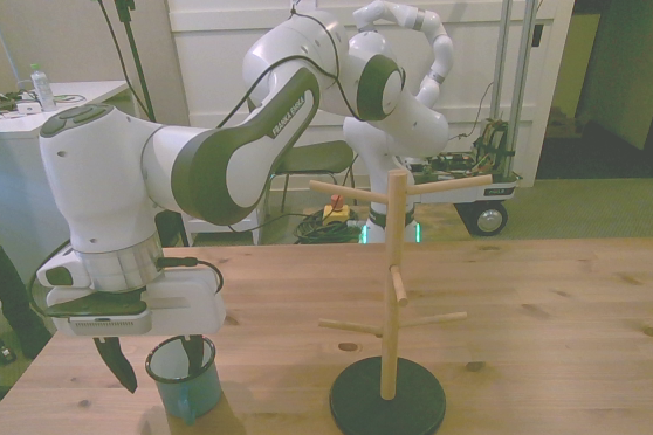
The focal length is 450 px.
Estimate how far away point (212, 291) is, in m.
0.517
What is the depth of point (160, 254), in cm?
50.5
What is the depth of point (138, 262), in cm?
47.6
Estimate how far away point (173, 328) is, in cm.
53.0
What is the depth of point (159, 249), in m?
0.503
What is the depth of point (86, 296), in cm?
51.5
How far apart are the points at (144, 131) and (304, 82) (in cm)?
20.1
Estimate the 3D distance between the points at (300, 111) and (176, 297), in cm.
26.5
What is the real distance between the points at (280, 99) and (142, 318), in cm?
29.8
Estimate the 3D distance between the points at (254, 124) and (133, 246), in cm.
18.0
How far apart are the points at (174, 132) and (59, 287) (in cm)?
21.4
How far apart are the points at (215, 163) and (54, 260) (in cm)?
22.3
